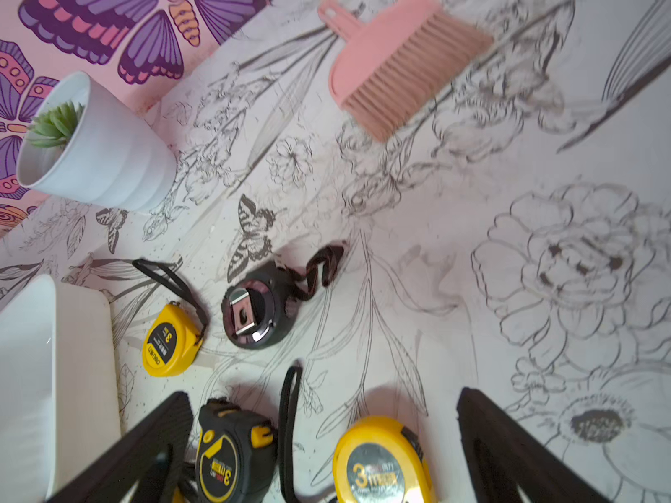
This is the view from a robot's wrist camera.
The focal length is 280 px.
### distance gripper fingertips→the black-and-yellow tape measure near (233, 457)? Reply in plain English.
From the end effector fingertips to the black-and-yellow tape measure near (233, 457) it is 154 mm.

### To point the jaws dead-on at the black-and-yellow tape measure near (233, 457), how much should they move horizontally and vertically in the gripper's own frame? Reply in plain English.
To center the black-and-yellow tape measure near (233, 457) on the tool axis, the gripper moves 66 mm to the left and 128 mm down.

